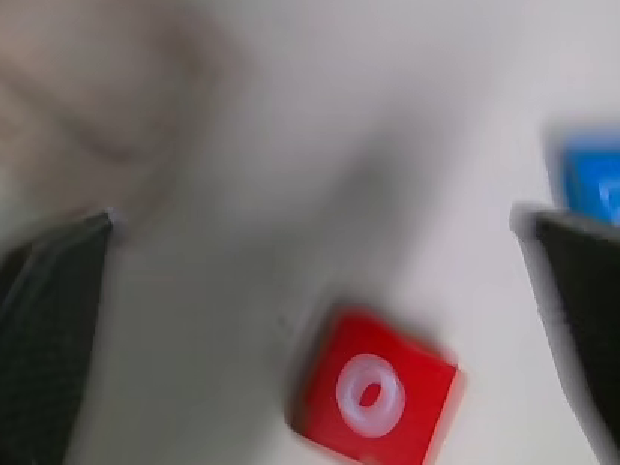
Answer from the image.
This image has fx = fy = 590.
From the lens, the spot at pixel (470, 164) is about 7 inches away.
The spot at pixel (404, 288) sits 7 inches from the camera.
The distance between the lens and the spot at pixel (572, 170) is 7 inches.
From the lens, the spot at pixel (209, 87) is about 7 inches away.
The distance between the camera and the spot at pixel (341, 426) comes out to 6 inches.
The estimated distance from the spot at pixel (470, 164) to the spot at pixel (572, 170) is 1 inch.
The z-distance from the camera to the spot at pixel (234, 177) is 7 inches.
